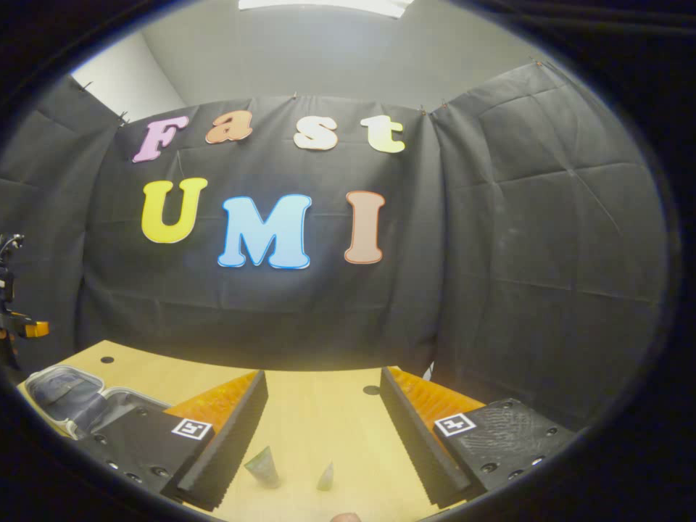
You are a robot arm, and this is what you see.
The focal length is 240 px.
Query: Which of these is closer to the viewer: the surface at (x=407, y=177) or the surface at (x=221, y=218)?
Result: The surface at (x=221, y=218).
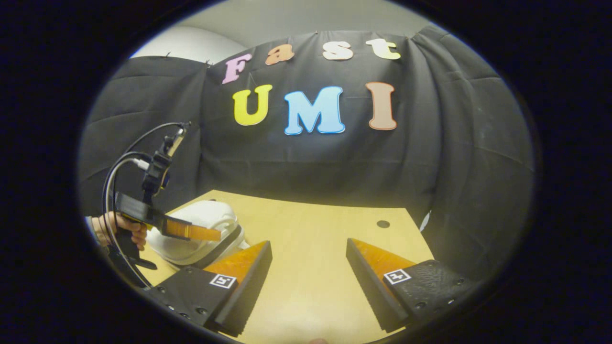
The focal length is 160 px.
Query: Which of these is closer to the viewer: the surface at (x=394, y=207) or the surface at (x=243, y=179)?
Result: The surface at (x=394, y=207).
